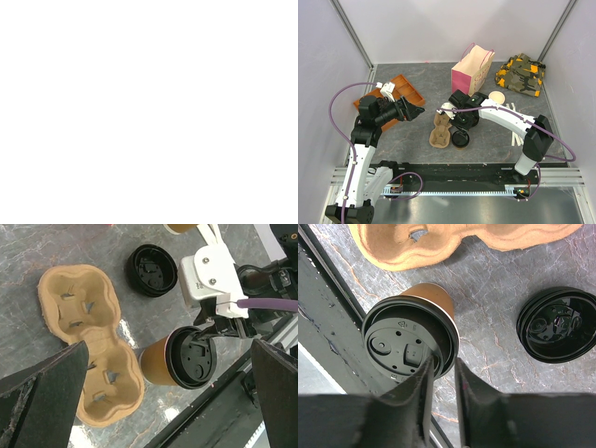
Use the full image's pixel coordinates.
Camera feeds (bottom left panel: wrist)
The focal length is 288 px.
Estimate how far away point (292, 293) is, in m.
0.275
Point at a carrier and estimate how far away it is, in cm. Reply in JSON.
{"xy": [83, 324], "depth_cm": 41.3}
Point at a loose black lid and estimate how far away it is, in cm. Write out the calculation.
Position in the image: (151, 269)
Edge pixels: (151, 244), (151, 296)
Apparent span = 296 − 244 = 52 px
Real span ≈ 9.4 cm
Distance = focal length × real span / apparent span = 288 × 9.4 / 52 = 52.1 cm
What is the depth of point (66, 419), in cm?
11.9
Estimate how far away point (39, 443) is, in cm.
9.5
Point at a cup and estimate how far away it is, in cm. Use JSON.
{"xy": [178, 359], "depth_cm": 37.9}
